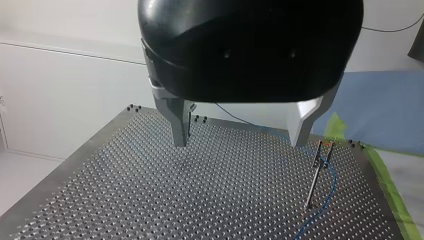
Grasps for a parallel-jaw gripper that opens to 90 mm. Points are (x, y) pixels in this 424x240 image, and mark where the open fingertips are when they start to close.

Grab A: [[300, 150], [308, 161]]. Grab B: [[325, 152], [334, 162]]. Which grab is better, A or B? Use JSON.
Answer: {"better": "B", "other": "misses"}

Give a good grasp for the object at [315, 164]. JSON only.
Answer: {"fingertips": [[307, 150], [338, 163]]}

